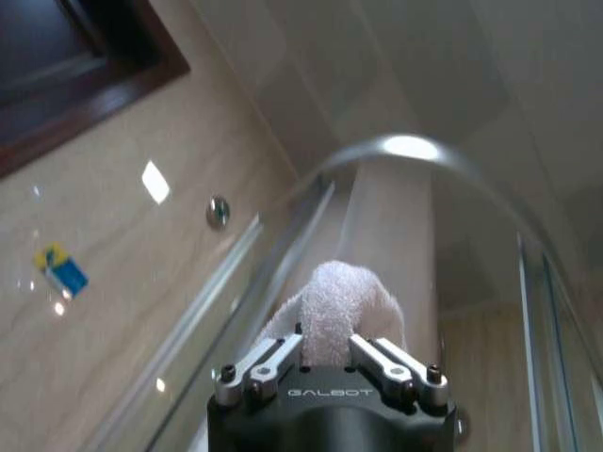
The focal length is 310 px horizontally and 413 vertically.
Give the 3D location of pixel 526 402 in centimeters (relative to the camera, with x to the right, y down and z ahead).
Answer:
(73.7, 43.1, 101.0)

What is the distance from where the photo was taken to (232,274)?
1099 millimetres

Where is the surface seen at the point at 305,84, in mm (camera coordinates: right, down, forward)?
(5, -465, 1298)

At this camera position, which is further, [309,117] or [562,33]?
[309,117]

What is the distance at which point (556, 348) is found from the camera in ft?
2.064

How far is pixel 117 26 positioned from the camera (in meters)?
1.163

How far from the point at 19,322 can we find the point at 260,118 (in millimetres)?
1045

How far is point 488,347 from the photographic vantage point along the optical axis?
1220 millimetres

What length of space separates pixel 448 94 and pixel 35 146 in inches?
49.89

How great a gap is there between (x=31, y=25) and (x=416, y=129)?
133.8cm

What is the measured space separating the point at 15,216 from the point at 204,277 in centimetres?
50.5

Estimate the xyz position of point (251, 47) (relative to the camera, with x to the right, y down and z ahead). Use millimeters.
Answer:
(-235, -600, 1337)

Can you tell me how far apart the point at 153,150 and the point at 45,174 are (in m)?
0.308

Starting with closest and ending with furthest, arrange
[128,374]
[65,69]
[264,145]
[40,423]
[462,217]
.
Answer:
[40,423] < [128,374] < [65,69] < [462,217] < [264,145]

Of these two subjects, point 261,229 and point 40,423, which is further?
point 261,229

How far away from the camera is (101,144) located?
0.949 m

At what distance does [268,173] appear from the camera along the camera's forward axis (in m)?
1.408

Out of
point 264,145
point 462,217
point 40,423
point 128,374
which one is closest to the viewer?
point 40,423

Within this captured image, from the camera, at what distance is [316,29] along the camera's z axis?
3.862 ft

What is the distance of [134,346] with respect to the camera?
2.830 feet

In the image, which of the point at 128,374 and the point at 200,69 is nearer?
the point at 128,374

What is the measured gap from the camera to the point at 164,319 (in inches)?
36.79

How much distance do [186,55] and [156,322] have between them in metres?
0.835
